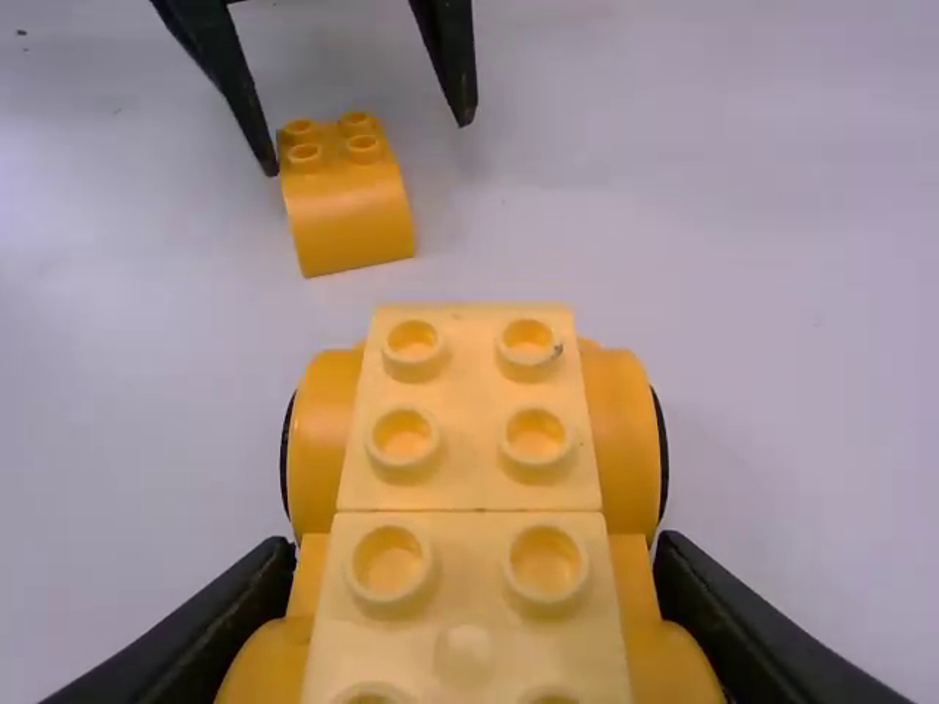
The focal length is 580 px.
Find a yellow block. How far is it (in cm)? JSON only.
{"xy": [341, 176], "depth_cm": 15.5}
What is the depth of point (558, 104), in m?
0.23
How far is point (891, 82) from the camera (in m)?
0.23
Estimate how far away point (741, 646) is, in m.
0.06
